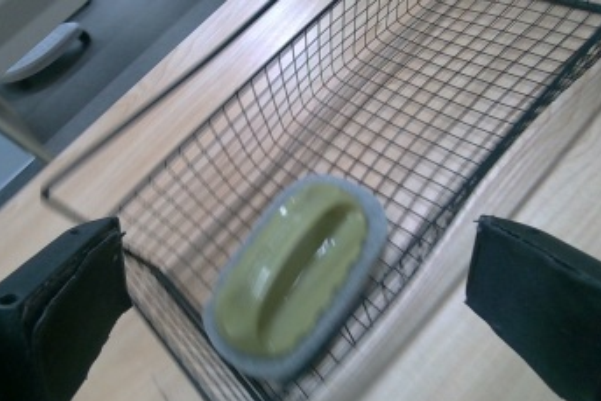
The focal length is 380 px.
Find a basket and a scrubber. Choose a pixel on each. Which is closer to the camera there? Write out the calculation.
Basket: at (396, 97), depth ≈ 29.6 cm
Scrubber: at (293, 275), depth ≈ 21.7 cm
Depths: 21.7 < 29.6
Closer: scrubber
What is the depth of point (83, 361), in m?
0.073
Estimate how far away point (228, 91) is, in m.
0.364
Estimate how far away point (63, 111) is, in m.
1.539
